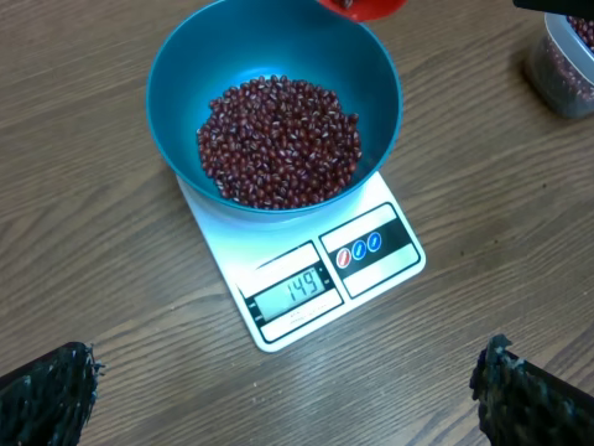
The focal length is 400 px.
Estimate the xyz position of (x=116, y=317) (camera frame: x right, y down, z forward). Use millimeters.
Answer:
(-143, 75, 316)

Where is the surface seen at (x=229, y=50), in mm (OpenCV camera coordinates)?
(-53, -136, 315)

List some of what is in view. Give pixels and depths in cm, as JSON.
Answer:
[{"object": "scale", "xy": [225, 239], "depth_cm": 31.7}, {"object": "beans", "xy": [280, 139], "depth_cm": 30.2}, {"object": "bowl", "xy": [266, 51], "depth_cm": 32.8}]

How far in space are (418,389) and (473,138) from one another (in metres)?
0.235

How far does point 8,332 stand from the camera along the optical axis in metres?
0.308

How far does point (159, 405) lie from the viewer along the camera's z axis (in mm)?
299

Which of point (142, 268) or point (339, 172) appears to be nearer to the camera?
point (339, 172)

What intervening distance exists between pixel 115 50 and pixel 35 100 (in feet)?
0.295

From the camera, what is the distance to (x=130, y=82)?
0.383 metres

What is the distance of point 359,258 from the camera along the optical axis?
324 millimetres

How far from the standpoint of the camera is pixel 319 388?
0.310 meters

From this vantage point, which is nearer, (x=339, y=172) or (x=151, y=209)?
(x=339, y=172)

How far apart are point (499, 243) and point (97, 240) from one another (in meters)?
0.347

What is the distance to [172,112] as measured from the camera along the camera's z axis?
0.292 metres

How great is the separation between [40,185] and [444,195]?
360mm

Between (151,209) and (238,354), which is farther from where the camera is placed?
(151,209)

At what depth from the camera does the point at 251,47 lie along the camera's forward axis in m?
0.322

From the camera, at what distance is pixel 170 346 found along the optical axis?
312 mm
